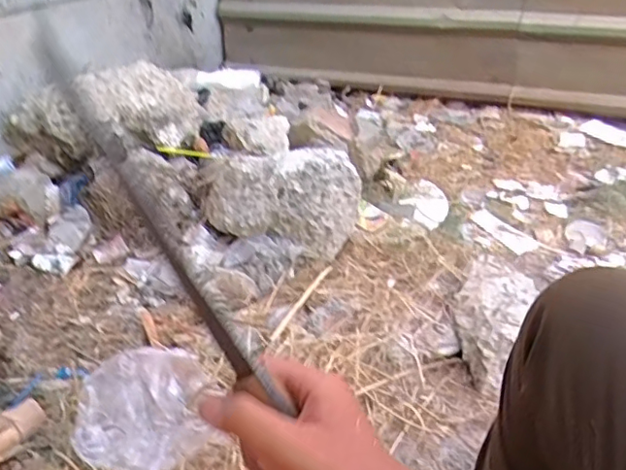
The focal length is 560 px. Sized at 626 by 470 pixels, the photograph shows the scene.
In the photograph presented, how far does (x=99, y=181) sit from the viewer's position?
1.321 m

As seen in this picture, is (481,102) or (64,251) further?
(481,102)

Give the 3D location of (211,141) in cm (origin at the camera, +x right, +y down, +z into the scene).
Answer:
(-27.8, -25.6, 151.8)

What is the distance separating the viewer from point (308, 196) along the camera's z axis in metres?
1.181

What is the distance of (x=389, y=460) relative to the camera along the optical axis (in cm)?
29.9

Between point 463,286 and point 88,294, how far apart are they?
0.756 metres

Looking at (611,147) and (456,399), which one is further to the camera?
(611,147)

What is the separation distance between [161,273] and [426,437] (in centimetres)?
62.2

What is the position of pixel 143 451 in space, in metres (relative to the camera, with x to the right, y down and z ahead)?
(-0.236, 0.300, 0.771)

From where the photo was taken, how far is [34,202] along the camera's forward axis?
128.8 cm

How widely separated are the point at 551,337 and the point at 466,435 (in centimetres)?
52.3

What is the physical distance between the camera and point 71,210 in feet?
4.308

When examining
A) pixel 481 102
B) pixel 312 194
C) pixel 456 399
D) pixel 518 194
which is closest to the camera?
pixel 456 399

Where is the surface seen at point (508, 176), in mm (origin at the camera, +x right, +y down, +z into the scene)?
(552, -166, 1572)

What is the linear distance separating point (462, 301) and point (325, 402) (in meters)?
0.819

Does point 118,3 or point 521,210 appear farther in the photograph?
point 118,3

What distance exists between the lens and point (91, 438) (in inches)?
30.72

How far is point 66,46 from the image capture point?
1.574 metres

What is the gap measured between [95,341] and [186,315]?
17.0 centimetres

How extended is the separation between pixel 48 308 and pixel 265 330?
1.408 ft

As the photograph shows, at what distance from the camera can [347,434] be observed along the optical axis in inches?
11.85

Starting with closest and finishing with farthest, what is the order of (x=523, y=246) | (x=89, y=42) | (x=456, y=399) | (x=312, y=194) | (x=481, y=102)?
(x=456, y=399) → (x=312, y=194) → (x=523, y=246) → (x=89, y=42) → (x=481, y=102)

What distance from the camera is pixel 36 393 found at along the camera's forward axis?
0.889 metres
